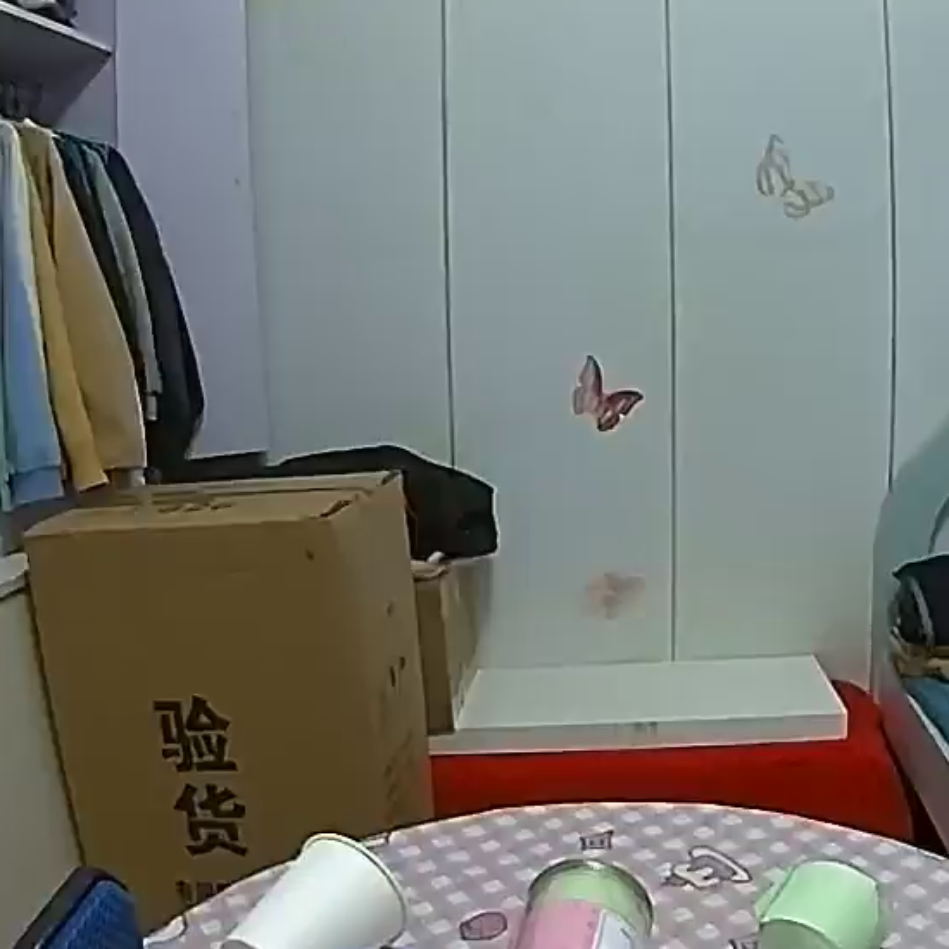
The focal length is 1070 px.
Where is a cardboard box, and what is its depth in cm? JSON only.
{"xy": [452, 584], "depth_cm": 175.4}
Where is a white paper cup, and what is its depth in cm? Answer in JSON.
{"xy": [337, 903], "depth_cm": 53.0}
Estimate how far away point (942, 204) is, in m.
1.751
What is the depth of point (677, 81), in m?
1.729
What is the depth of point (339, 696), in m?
1.259
